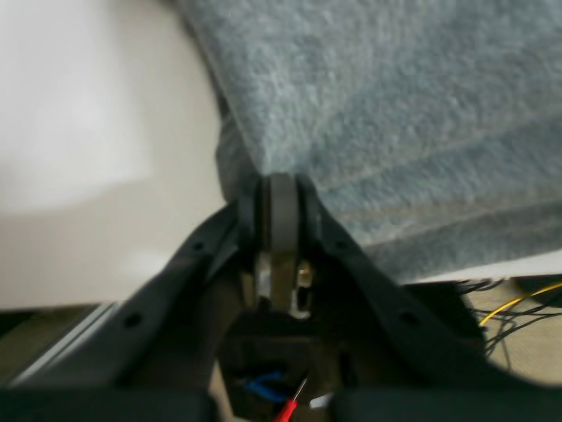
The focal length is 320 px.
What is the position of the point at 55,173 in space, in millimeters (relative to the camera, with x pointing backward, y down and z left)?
(-209, -25, 151)

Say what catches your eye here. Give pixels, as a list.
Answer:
- yellow cable [552,287]

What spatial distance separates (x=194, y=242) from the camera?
0.286ft

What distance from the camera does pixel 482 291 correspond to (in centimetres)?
92.0

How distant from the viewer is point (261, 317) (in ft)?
1.989

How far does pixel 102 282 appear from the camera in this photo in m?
0.232

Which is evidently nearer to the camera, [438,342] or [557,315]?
[438,342]

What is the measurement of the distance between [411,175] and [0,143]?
257 millimetres

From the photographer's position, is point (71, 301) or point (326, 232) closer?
point (326, 232)

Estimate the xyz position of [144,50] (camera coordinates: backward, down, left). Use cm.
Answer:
(-17.5, -8.9, 7.6)

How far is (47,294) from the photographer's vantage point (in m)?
0.242

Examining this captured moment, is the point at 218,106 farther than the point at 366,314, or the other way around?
the point at 218,106

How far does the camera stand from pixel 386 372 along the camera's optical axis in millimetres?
61

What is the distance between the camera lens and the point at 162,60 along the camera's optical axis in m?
0.175

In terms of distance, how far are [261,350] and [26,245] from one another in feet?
1.503

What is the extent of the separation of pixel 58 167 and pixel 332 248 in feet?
0.676

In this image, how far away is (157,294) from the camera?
0.067 meters
